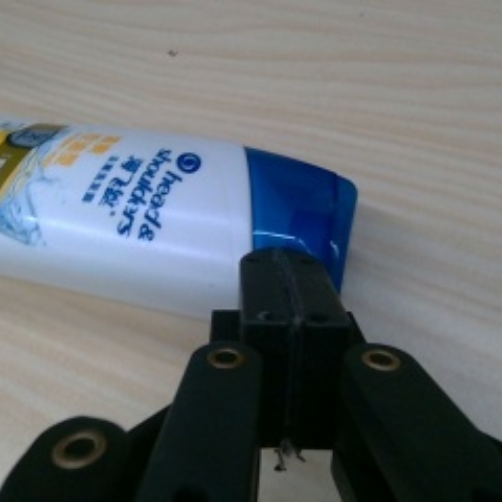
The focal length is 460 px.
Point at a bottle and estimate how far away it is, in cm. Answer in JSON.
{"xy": [116, 214], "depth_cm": 12.2}
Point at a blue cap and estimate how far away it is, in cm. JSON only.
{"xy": [304, 197], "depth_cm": 12.0}
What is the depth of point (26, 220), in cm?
12.7
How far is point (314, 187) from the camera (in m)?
0.12
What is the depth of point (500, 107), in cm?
16.3
